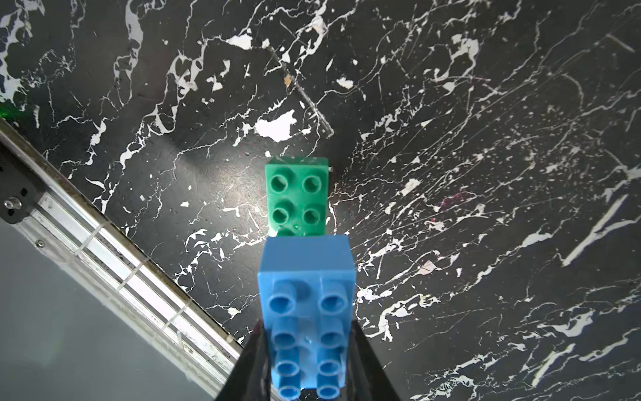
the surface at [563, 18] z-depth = 18.0 cm
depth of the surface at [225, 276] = 27.4 cm
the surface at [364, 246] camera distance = 25.0 cm
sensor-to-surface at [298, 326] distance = 7.8 cm
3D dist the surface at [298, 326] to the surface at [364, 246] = 18.3 cm
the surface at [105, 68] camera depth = 21.3 cm
